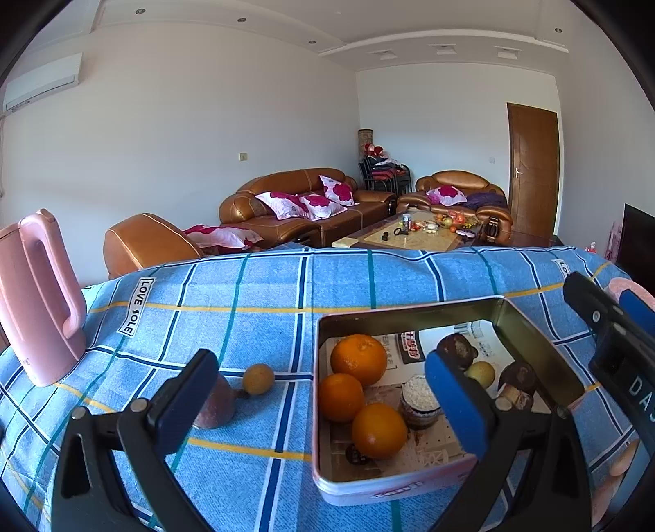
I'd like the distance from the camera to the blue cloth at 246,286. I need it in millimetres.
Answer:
287
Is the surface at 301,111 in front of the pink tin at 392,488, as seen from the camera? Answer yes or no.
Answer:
No
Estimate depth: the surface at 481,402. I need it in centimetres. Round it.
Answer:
6
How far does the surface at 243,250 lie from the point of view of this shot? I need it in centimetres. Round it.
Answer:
130
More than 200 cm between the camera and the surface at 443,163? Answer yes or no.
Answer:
Yes
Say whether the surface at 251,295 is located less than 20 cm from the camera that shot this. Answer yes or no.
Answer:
No
